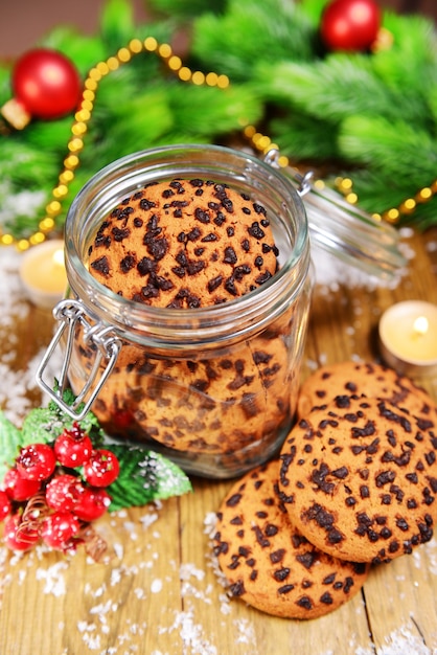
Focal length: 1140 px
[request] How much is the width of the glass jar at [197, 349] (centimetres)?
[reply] 10.8 cm.
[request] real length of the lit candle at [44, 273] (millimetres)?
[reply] 35 mm.
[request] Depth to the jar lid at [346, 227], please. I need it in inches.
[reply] 21.2 in.
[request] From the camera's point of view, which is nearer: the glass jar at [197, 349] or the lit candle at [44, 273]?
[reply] The glass jar.
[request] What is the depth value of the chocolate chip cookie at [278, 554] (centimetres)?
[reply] 48.7 cm.
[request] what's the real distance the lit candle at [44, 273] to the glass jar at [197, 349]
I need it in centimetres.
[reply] 17.2 cm.
